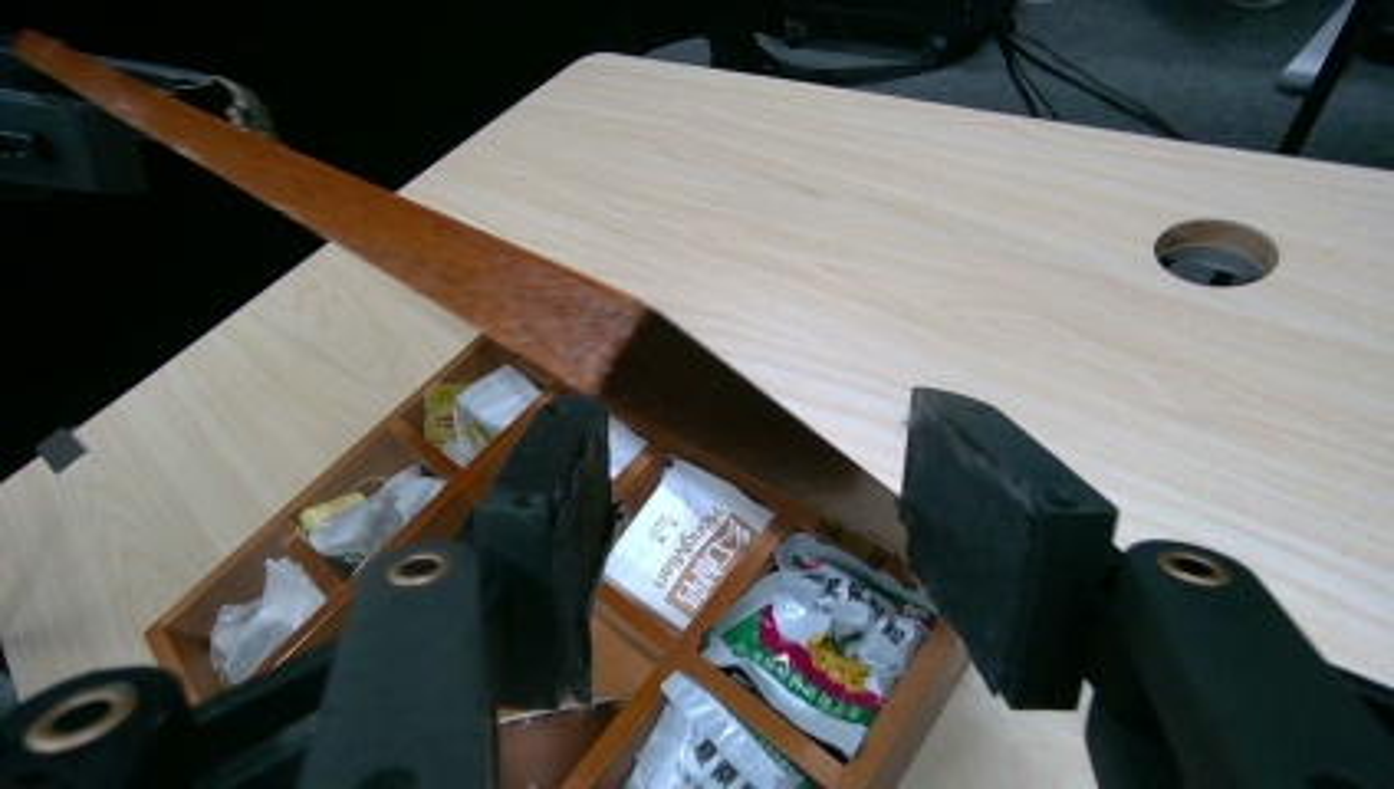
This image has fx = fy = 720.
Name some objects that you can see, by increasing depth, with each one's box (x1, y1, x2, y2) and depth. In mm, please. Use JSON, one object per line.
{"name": "green and white packet", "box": [704, 533, 934, 756], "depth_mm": 222}
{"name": "white paper packet", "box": [605, 457, 773, 628], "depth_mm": 262}
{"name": "wooden tea box", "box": [145, 335, 967, 786], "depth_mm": 275}
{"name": "white tea bag", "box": [306, 467, 444, 565], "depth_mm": 293}
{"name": "white paper packet", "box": [210, 559, 325, 684], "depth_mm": 296}
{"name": "white paper packet", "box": [608, 418, 648, 480], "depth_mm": 298}
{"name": "white paper packet", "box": [454, 365, 539, 450], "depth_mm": 326}
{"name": "yellow tea bag packet", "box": [424, 385, 464, 447], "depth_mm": 341}

